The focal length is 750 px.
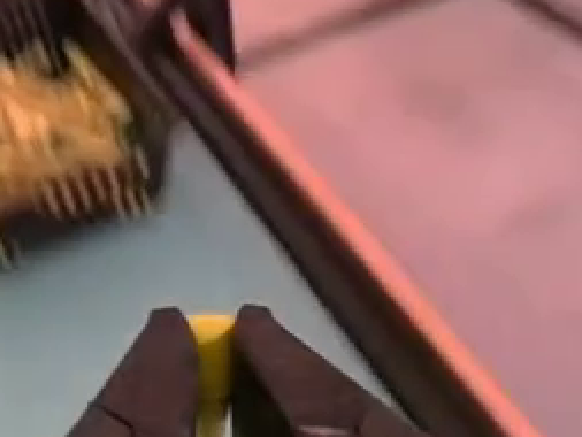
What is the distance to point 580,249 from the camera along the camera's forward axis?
1.341m

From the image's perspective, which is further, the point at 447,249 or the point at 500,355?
the point at 447,249

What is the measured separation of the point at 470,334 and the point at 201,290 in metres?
0.972

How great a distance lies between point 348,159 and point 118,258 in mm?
1183

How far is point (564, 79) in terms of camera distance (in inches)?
64.68

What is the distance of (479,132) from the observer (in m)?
1.539

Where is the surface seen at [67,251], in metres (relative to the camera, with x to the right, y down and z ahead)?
(-0.102, 0.015, 0.331)

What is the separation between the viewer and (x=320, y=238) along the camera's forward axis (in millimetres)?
322

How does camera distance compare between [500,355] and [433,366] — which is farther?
[500,355]

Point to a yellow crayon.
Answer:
(210, 378)

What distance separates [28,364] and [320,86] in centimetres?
140.5

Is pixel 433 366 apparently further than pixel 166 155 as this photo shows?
No

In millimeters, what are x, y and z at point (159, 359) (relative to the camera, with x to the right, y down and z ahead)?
(-15, 16, 85)

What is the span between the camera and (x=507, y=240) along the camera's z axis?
1.356 metres

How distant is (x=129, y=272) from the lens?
0.323 meters

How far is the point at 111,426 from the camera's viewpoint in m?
0.068

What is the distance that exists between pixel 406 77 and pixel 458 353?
55.96 inches

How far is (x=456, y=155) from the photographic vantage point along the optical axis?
4.908 feet
